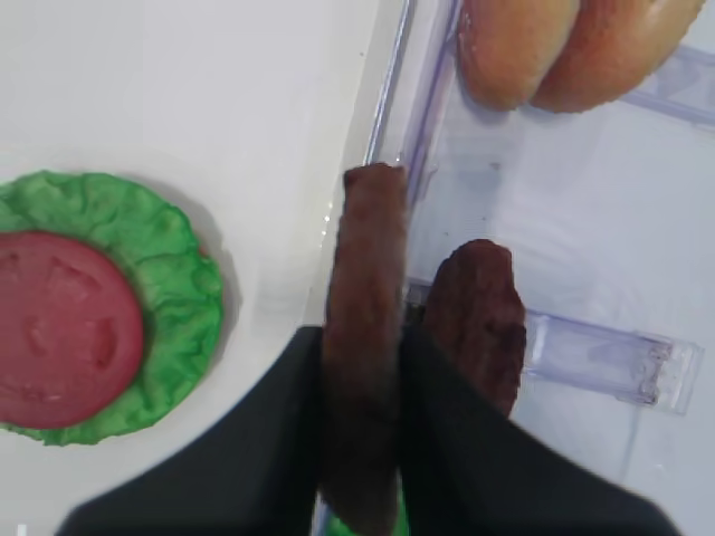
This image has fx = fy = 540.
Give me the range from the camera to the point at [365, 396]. The point at [365, 396] appears at a camera distance of 9.6cm.
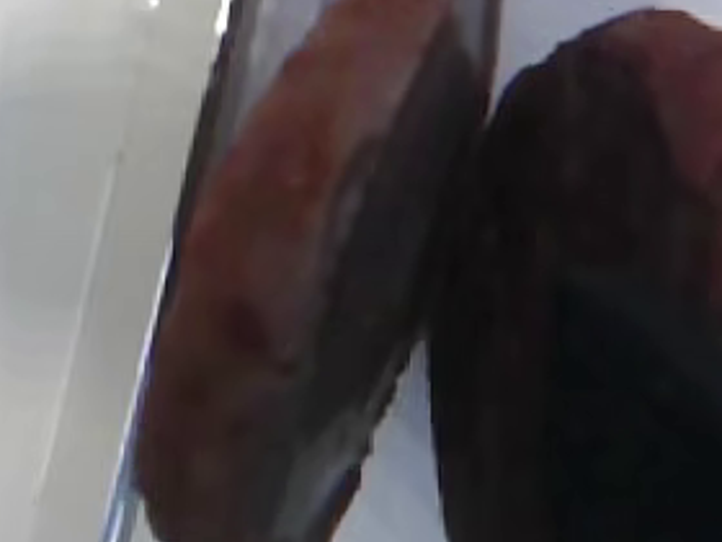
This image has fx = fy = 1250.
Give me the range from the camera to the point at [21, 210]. The point at [21, 210] appears at a camera distance of 19.9cm.
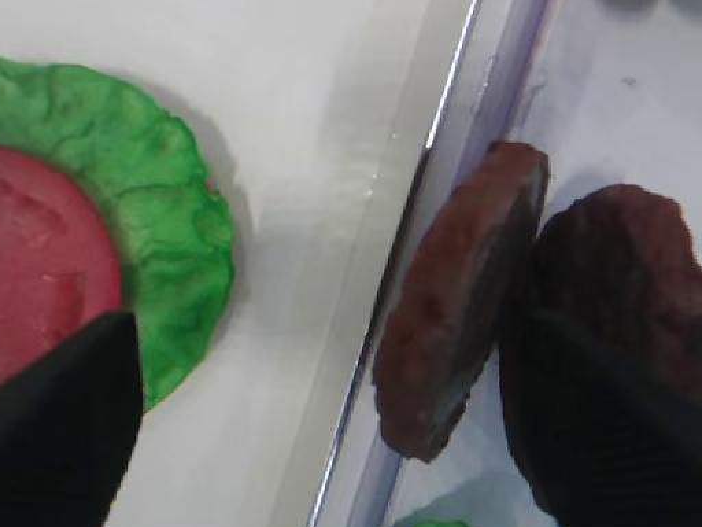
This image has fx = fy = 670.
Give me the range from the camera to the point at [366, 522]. The point at [366, 522] appears at a camera distance of 24.6cm.
